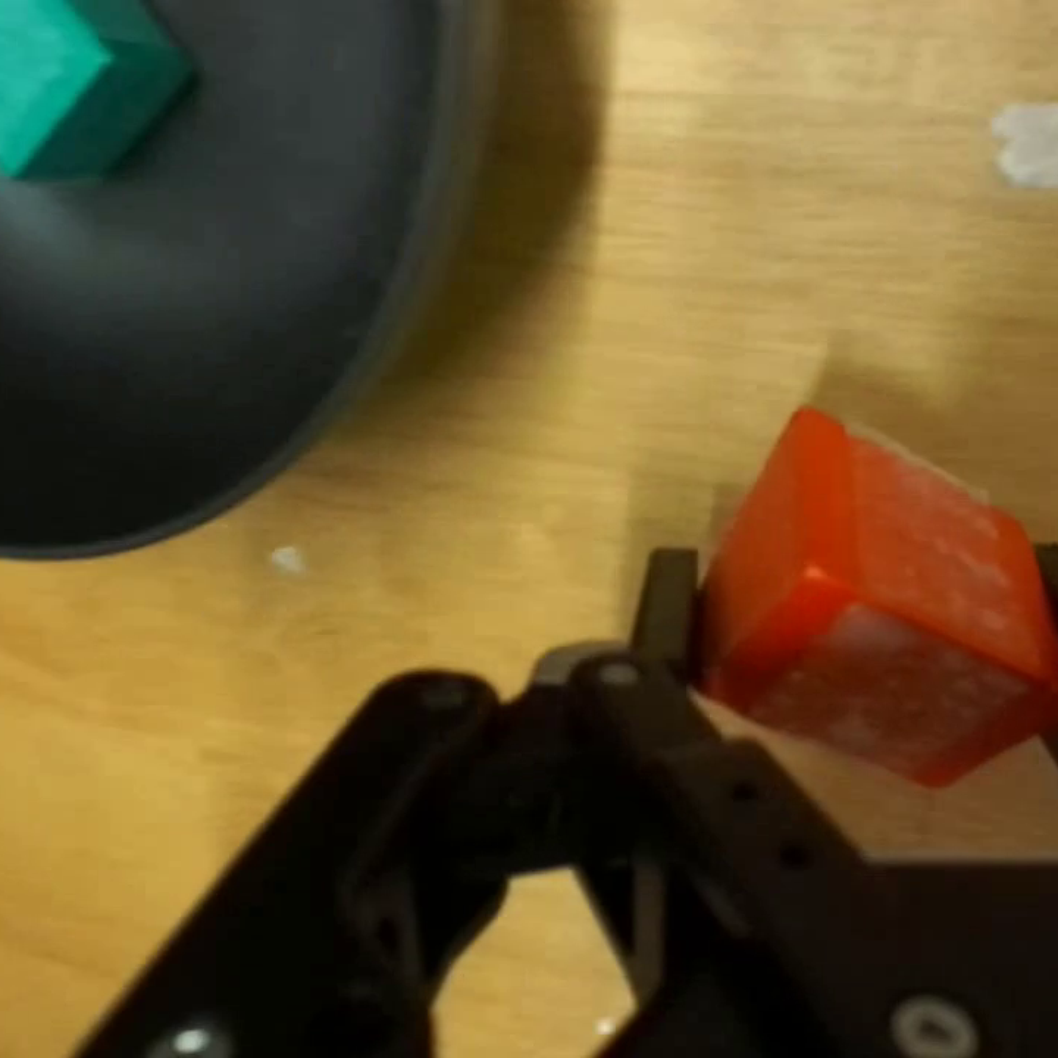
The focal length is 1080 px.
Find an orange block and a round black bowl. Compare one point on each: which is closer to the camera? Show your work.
Orange block: at (891, 595), depth: about 13.0 cm
Round black bowl: at (91, 368), depth: about 20.9 cm
Compare the depths: 13.0 < 20.9
Closer to the camera: orange block
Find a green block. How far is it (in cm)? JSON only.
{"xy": [25, 83], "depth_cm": 18.1}
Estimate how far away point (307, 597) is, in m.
0.24
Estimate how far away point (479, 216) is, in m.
0.20
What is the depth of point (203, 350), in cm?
20.7
